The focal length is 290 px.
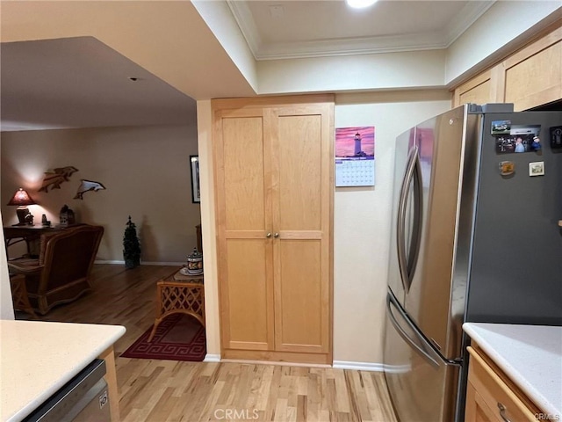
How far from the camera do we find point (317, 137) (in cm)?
215

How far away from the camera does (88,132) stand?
526 centimetres

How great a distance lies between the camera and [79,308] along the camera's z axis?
3.55 metres

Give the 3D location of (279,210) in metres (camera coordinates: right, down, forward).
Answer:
(-0.01, 0.00, 2.24)

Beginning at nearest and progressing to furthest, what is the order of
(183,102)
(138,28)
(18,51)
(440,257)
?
(138,28), (440,257), (18,51), (183,102)

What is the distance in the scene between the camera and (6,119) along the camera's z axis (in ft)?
13.9

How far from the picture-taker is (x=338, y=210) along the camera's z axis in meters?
2.23

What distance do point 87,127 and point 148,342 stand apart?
13.9ft

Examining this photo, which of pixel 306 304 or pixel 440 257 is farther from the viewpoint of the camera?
pixel 306 304

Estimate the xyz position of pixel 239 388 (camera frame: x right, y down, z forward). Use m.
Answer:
(-0.30, 1.29, 2.12)

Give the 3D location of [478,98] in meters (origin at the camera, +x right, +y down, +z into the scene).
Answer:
(1.12, -0.64, 1.66)

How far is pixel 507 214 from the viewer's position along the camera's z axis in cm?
119

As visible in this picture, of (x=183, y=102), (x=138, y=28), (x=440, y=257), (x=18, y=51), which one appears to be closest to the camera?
(x=138, y=28)

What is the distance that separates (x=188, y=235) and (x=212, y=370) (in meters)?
3.21

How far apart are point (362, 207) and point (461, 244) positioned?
1025mm

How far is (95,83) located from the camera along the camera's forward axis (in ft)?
8.89

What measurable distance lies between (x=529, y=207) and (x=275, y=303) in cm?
172

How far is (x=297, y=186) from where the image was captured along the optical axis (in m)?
2.21

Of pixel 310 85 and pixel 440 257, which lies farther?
pixel 310 85

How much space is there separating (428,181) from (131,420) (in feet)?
7.41

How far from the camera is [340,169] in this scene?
7.13ft

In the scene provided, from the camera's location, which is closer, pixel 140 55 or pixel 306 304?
pixel 140 55

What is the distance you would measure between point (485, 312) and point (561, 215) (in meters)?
0.49
